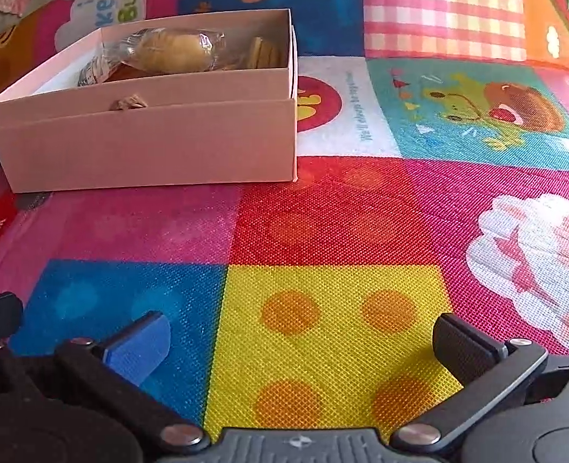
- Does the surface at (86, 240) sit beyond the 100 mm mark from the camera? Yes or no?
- Yes.
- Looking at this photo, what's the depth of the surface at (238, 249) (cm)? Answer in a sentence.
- Along the camera's viewing axis, the surface at (238, 249) is 19.6 cm out.
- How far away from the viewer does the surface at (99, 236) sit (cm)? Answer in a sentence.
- Along the camera's viewing axis, the surface at (99, 236) is 20.5 cm out.
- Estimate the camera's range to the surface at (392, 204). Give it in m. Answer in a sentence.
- The surface at (392, 204) appears at a camera distance of 0.220 m.
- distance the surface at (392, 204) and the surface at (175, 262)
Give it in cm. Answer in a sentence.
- The distance from the surface at (392, 204) to the surface at (175, 262) is 12.0 cm.
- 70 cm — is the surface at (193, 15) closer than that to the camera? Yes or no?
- Yes.
